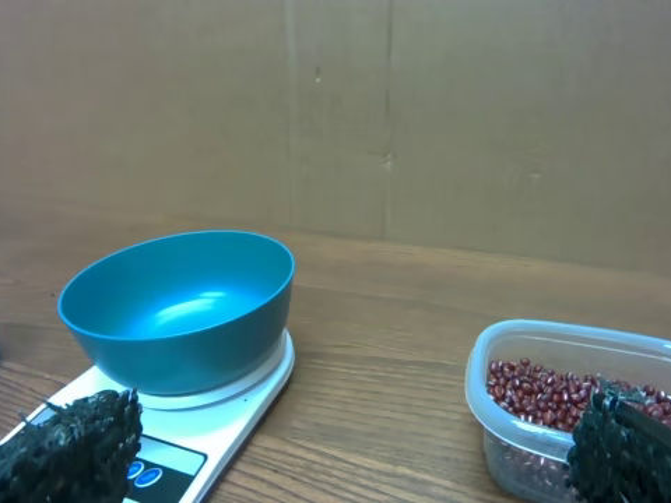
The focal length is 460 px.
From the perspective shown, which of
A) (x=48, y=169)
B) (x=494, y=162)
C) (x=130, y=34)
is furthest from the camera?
(x=48, y=169)

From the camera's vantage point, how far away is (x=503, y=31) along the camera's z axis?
508mm

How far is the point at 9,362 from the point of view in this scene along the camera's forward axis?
0.430 meters

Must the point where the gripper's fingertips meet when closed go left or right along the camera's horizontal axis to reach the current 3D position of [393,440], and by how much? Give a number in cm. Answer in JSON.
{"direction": "right", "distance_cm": 3.7}

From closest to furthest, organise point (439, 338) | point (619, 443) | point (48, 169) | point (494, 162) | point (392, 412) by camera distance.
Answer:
1. point (619, 443)
2. point (392, 412)
3. point (439, 338)
4. point (494, 162)
5. point (48, 169)

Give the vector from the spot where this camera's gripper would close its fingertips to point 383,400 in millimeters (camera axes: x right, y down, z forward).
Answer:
(34, 86, 270)

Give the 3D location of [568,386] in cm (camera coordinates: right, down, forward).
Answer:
(15.6, 9.1, 29.4)

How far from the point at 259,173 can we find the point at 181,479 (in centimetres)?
48.5

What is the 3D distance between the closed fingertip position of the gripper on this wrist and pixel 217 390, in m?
0.257

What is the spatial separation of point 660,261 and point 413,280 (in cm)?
31.0

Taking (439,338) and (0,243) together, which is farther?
(0,243)

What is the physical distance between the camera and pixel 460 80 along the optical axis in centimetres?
54.4

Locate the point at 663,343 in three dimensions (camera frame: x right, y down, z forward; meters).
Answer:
(0.228, 0.064, 0.299)

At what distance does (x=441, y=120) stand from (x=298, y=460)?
43.3cm

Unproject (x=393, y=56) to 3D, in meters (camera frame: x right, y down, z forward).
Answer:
(0.073, -0.245, 0.562)

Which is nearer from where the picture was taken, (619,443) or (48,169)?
(619,443)

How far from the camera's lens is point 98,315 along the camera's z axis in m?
0.373

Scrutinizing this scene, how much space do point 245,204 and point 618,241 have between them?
531 millimetres

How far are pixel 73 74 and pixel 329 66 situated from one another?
1.450ft

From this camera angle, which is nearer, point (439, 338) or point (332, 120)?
point (439, 338)

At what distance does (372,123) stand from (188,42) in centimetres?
29.4

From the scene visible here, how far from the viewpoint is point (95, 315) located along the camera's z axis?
0.369m

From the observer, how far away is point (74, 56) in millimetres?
736

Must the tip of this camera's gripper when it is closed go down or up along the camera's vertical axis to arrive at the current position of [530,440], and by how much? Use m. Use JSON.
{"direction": "down", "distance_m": 0.067}

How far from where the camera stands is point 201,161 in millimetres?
724

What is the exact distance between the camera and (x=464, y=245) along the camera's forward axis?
2.031 feet

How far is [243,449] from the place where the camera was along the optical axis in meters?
0.327
